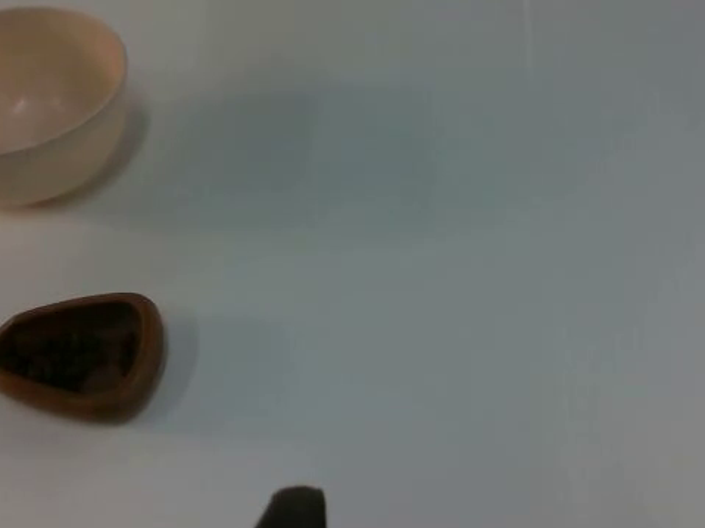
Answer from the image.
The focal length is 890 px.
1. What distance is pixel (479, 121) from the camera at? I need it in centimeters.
60.7cm
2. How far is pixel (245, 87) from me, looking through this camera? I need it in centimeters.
64.3cm
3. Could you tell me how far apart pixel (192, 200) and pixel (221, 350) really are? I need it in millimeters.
122mm
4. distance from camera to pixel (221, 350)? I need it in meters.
0.485m
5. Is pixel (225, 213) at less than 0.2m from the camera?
No
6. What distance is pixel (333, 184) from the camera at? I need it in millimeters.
571mm
